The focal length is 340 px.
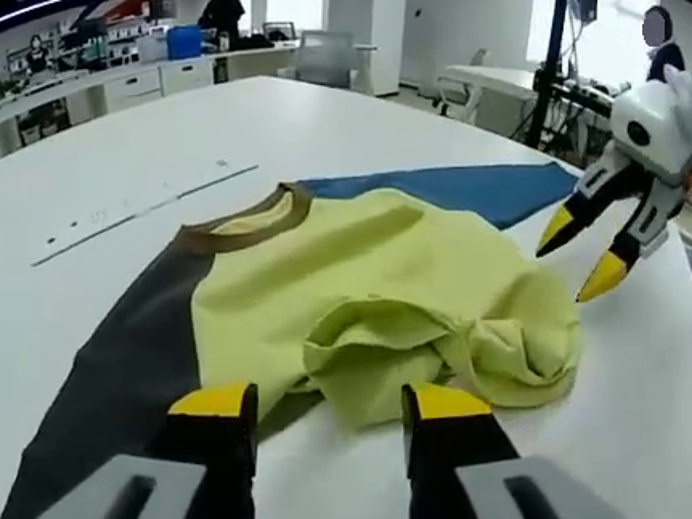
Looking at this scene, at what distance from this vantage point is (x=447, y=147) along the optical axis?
1.638ft

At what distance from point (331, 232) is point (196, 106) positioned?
1.913 feet

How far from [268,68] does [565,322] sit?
10.623 feet

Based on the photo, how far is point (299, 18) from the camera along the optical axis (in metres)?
4.544

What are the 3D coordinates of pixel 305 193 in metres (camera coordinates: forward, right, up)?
(0.335, -0.040, 0.066)

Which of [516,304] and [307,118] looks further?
[307,118]

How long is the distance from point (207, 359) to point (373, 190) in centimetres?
22.1

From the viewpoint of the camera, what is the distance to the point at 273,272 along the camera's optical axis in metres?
0.232

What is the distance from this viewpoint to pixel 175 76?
5.794 ft

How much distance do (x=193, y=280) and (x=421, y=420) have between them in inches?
7.75

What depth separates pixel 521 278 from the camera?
0.199 m

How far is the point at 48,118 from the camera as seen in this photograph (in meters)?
2.713

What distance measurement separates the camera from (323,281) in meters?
0.238

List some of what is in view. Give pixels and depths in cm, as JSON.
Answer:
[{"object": "brown collar", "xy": [252, 216], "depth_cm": 30.1}, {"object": "blue sleeve", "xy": [440, 183], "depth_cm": 38.2}, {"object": "dark grey sleeve", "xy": [108, 380], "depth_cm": 15.8}]

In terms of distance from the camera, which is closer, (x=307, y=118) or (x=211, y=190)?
(x=211, y=190)

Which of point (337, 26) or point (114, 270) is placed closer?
point (114, 270)

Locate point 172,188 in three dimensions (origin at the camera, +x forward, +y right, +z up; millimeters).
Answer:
(344, -197, 79)

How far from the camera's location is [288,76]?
235.3 cm
